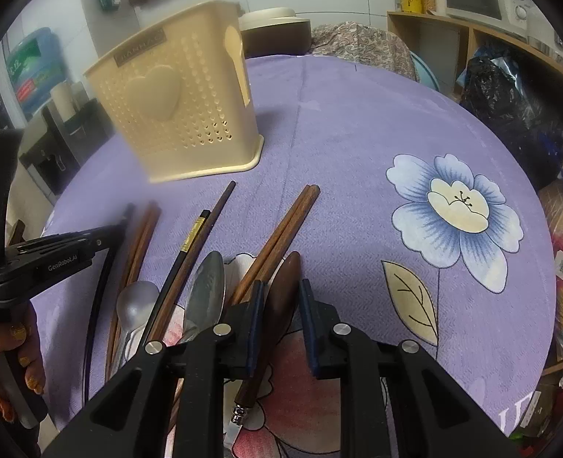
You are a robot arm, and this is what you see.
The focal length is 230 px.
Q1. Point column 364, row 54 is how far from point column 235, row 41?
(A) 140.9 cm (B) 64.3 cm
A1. B

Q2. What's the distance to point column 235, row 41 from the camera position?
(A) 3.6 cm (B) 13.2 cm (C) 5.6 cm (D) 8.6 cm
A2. B

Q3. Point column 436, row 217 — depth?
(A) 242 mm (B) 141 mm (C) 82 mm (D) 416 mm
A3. B

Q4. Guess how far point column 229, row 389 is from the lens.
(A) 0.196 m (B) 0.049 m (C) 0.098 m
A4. C

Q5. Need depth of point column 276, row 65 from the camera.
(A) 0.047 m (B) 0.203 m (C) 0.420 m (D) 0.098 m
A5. C

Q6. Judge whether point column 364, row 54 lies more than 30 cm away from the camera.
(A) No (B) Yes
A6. B

